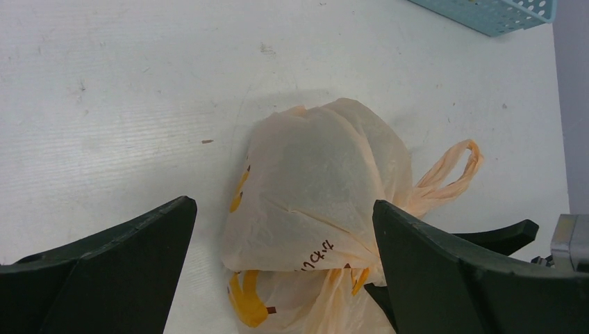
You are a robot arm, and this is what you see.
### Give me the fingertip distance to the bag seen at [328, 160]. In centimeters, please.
9.6 cm

